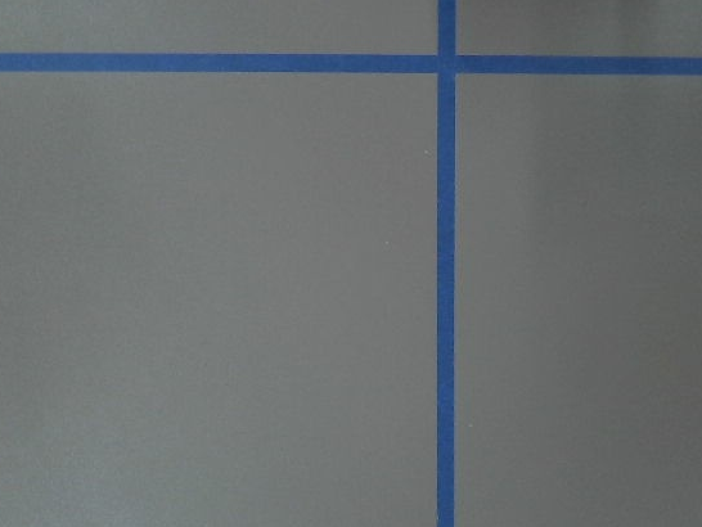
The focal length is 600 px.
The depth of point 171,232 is 13.4 in.
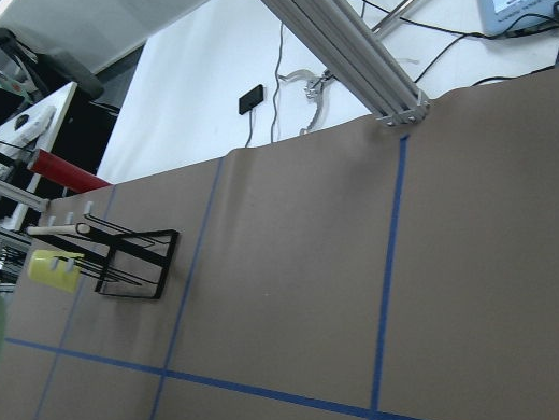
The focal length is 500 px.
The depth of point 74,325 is 42.5 in.
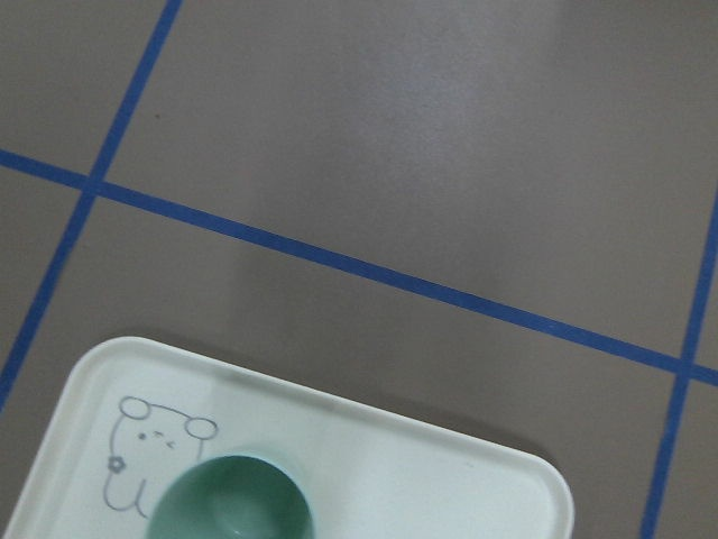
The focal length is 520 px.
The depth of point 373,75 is 13.9 in.
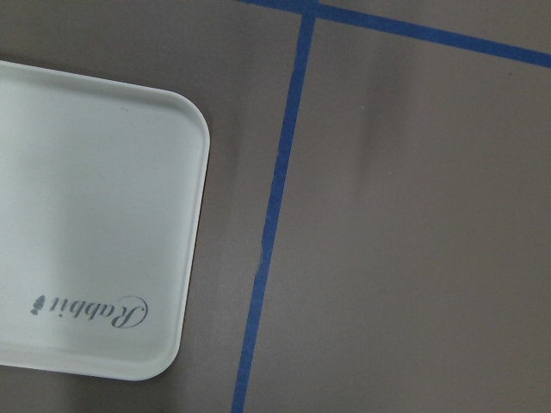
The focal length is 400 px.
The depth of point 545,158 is 12.6 in.
